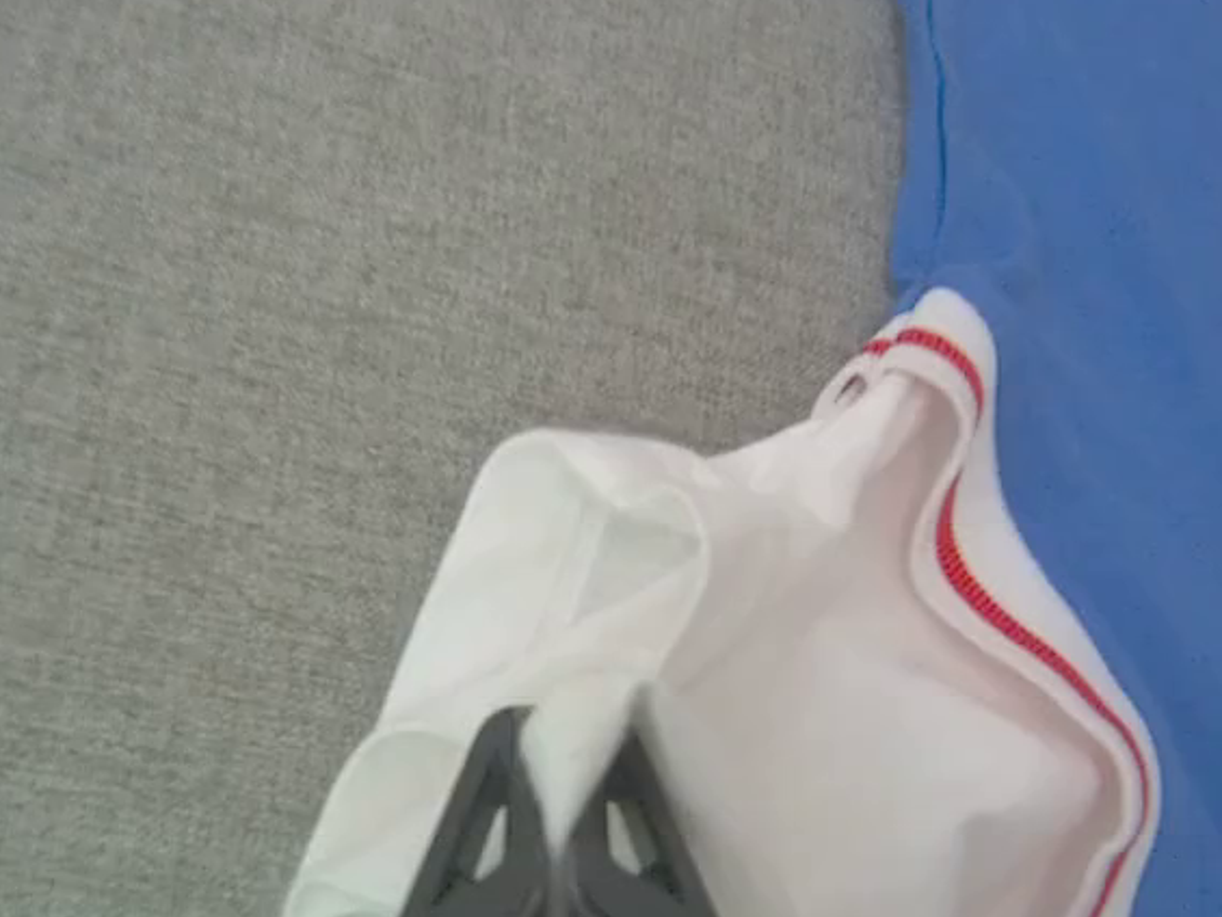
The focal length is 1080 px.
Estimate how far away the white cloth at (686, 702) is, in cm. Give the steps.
Real span ≈ 9.3 cm
Endpoints: (434, 585), (1079, 885)
Apparent span = sqrt((1079 - 434)^2 + (885 - 585)^2) = 711 px
Depth = focal length * real span / apparent span = 1080 * 9.3 / 711 = 14.1 cm
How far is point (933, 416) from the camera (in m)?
0.150
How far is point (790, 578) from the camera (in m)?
0.132
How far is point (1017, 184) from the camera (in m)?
0.175
